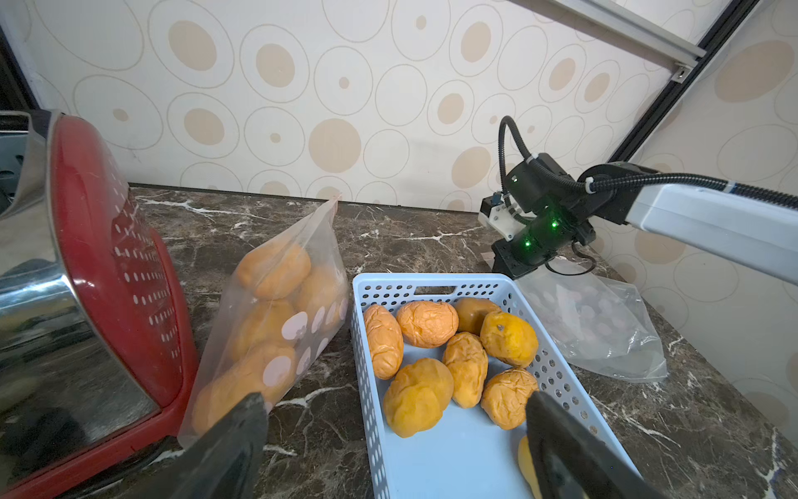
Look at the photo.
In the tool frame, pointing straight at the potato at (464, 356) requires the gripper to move down.
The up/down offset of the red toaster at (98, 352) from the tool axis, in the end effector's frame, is 4.3 cm down.
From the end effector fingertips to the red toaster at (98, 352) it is 19.9 cm.
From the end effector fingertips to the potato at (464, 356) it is 28.1 cm.
